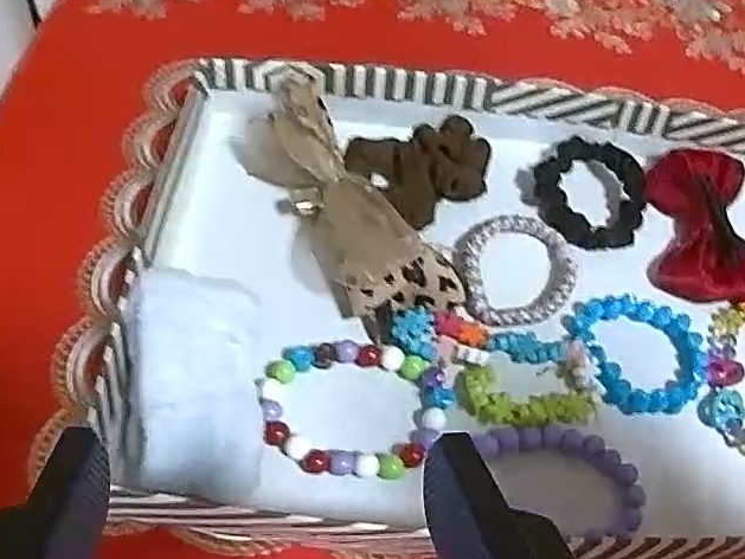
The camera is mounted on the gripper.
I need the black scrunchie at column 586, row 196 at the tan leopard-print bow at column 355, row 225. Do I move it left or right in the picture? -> Left.
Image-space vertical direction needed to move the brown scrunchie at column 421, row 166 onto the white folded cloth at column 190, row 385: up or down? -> Down.
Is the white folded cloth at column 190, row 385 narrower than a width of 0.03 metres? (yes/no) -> No.
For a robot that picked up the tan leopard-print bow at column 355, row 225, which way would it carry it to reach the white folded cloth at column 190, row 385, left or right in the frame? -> Left.
